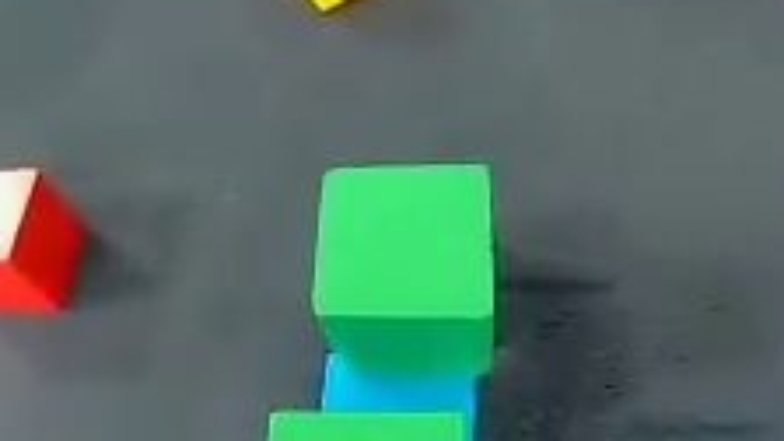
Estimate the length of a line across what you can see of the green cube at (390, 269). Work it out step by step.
Actual size ~ 3.0 cm
Opposite edges: (316, 269), (491, 269)
Size in the image = 491 - 316 = 175 px
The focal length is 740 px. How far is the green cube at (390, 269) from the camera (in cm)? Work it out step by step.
Distance from the camera = focal length * actual size / size in the image = 740 * 3.0 / 175 = 12.7 cm
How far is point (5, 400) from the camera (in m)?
0.187
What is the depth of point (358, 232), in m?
0.129
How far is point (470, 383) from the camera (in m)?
0.144
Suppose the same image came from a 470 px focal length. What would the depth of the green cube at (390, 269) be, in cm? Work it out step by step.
Distance from the camera = focal length * actual size / size in the image = 470 * 3.0 / 175 = 8.1 cm
